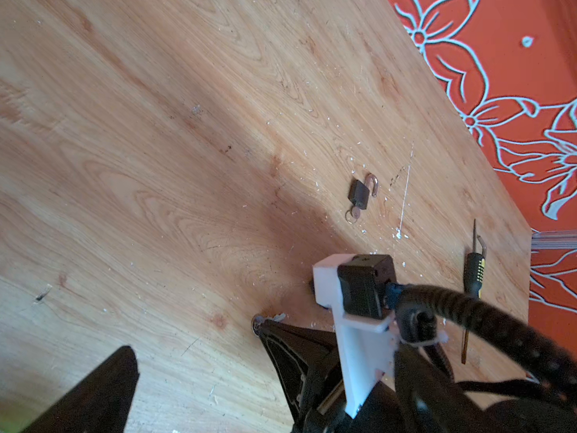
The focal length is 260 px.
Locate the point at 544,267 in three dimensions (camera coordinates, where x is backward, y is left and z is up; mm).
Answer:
(-837, -726, -135)

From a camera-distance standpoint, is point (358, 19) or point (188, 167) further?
point (358, 19)

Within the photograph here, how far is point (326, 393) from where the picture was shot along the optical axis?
7.71 inches

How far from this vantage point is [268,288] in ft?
0.944

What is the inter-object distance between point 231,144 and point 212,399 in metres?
0.232

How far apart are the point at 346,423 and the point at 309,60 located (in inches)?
14.76

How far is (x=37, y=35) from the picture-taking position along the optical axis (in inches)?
7.24

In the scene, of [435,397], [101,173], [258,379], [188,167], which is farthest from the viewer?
[258,379]

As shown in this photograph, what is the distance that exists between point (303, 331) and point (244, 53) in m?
0.287

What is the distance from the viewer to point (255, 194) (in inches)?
11.42

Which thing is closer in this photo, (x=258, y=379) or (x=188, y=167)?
(x=188, y=167)

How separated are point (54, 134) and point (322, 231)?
284 mm

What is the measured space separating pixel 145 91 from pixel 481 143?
30.36 inches

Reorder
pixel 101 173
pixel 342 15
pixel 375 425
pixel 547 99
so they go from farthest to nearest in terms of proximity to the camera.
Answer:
pixel 547 99, pixel 342 15, pixel 101 173, pixel 375 425

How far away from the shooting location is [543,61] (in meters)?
0.527

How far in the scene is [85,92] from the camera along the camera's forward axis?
200 mm

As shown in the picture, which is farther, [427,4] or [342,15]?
[427,4]

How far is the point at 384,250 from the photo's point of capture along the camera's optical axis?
0.416 metres

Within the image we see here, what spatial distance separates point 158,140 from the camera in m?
0.232

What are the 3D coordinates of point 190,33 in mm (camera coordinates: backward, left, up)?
(-261, 103, 179)

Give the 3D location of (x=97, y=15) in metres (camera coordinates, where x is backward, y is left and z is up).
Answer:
(-0.210, 0.168, 0.165)

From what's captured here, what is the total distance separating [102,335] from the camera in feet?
0.636

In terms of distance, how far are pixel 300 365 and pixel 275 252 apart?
4.57 inches
